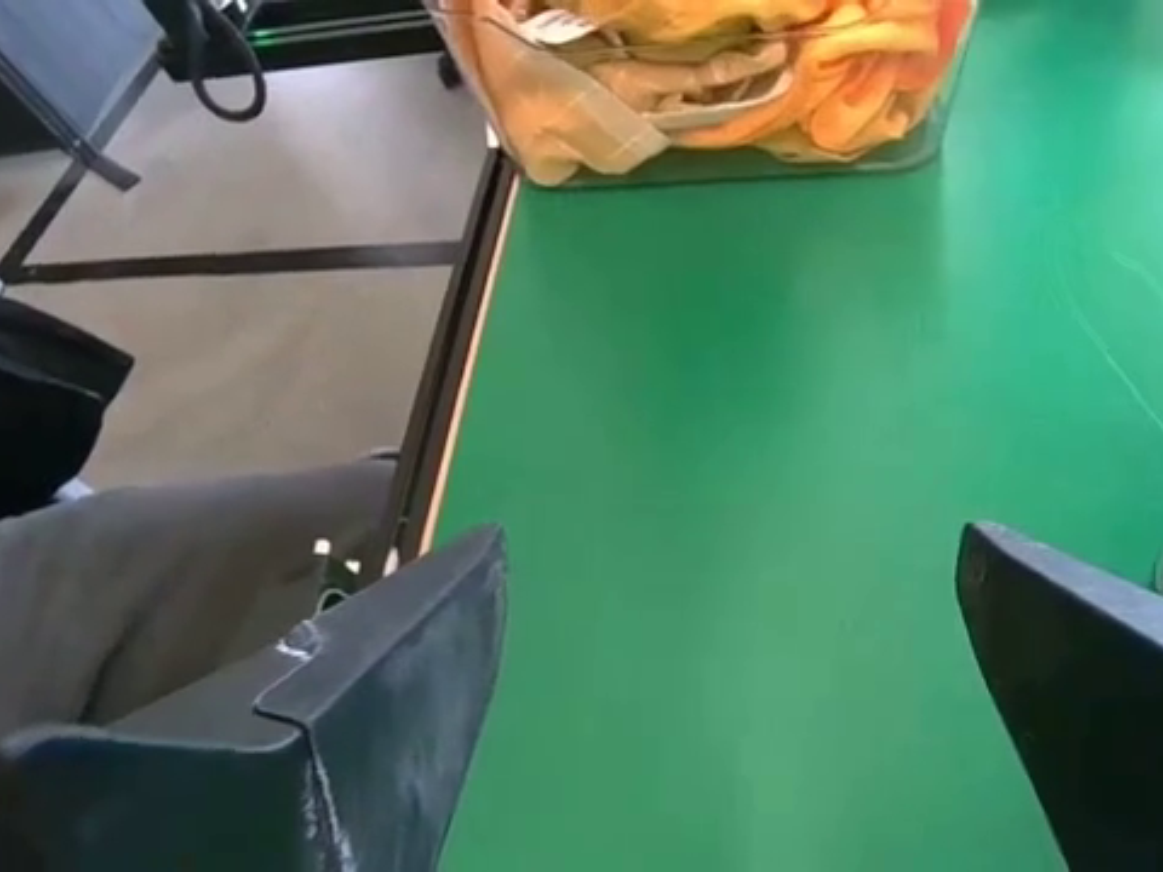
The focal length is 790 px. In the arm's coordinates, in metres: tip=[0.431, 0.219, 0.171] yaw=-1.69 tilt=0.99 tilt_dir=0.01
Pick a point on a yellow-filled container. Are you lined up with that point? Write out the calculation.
Yellow-filled container: at (636, 88)
Where the gripper would land, going straight down: (815, 806)
Gap right in the image ≈ -0.052 m
Gap up in the image ≈ 0.297 m
Image right, in the arm's axes = (cos(yaw), sin(yaw)) = (cos(-1.69), sin(-1.69)) = (-0.119, -0.993)
Image up, in the arm's axes = (-sin(yaw), cos(yaw)) = (0.993, -0.119)
Move = gap right * image right + gap up * image up = -0.052 * (-0.119, -0.993) + 0.297 * (0.993, -0.119) = (0.301, 0.016) m
Goal = tip + move = (0.431, 0.219) + (0.301, 0.016) = (0.732, 0.235) m
Length of the move = sqrt(0.301^2 + 0.016^2) = 0.301 m
Lined up (within 0.02 m)? 0.301 >= 0.02, so no
